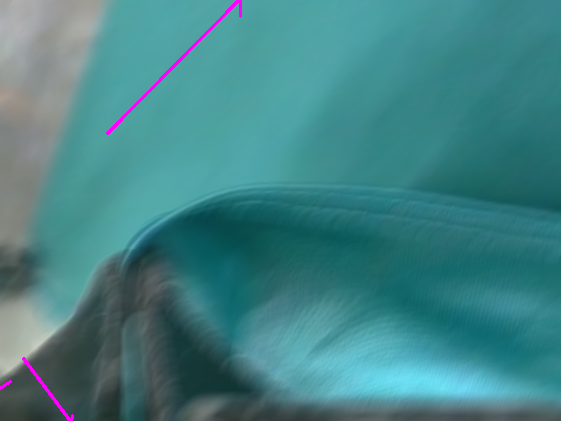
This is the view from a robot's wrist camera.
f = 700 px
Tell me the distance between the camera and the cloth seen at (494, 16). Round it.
0.17 m
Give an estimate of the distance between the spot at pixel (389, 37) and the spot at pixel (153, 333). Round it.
0.12 m
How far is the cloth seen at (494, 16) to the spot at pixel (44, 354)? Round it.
0.13 m
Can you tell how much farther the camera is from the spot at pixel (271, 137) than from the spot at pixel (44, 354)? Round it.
0.12 m
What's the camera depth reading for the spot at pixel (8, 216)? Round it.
0.30 m
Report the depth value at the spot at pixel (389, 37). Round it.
0.19 m
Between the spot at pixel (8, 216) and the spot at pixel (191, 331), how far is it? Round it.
0.23 m
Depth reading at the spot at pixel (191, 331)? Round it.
0.10 m
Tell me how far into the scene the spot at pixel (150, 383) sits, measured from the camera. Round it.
0.08 m
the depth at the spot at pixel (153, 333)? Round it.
0.10 m
